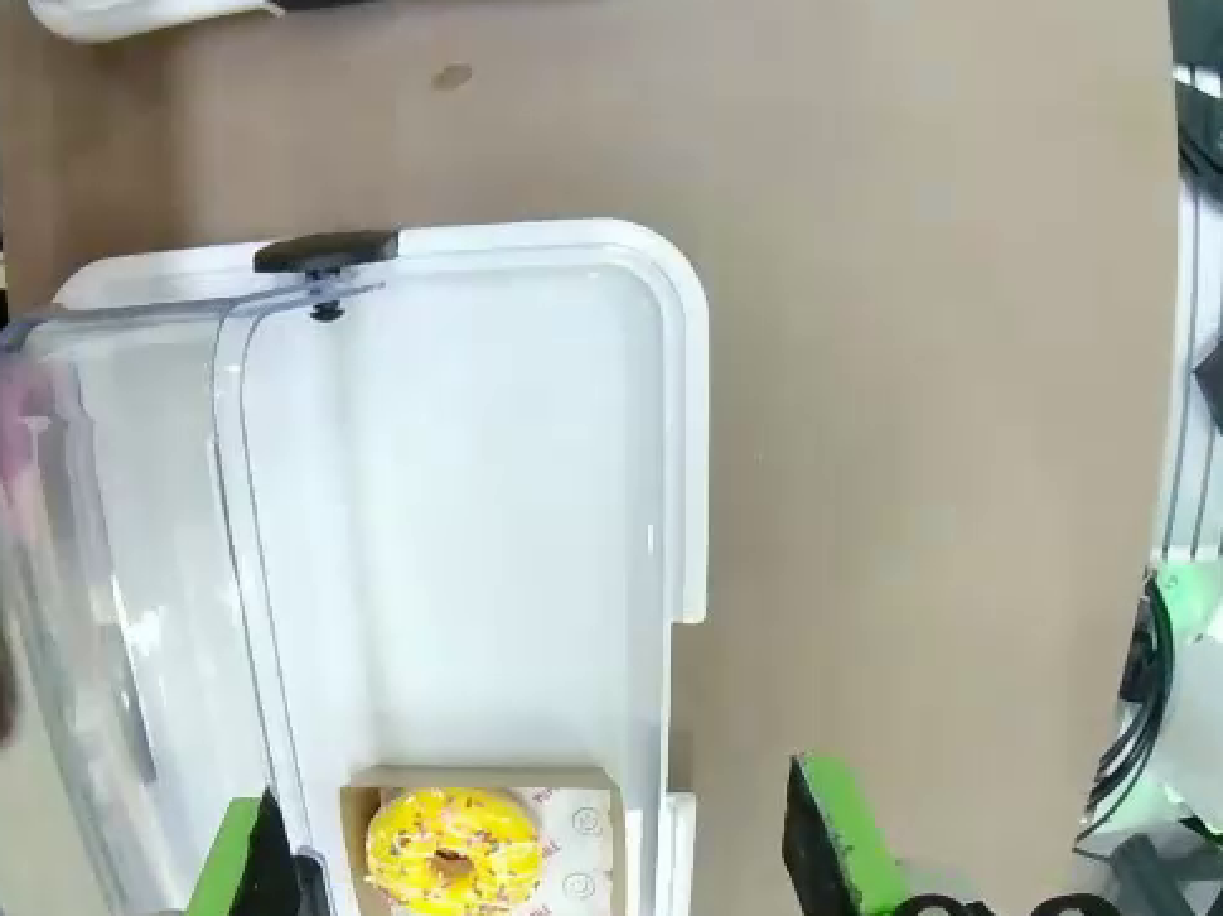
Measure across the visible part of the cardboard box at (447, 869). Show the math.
Physical span ≈ 14.8 cm
Edges: (351, 869), (624, 869)
Apparent span = 624 - 351 = 273 px
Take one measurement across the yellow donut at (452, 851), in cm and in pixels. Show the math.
Physical span ≈ 9.0 cm
Edges: (366, 855), (538, 855)
Apparent span = 538 - 366 = 172 px
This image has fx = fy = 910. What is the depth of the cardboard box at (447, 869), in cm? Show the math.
Distance from the camera = focal length * physical span / apparent span = 910 * 14.8 / 273 = 49.3 cm
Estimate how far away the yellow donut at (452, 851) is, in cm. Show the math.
Distance from the camera = focal length * physical span / apparent span = 910 * 9.0 / 172 = 47.6 cm
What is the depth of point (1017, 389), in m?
0.386
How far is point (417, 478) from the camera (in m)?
0.421
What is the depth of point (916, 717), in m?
0.443
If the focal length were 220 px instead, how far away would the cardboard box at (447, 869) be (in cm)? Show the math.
Distance from the camera = focal length * physical span / apparent span = 220 * 14.8 / 273 = 11.9 cm
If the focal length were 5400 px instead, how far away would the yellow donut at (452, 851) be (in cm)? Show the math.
Distance from the camera = focal length * physical span / apparent span = 5400 * 9.0 / 172 = 282.6 cm
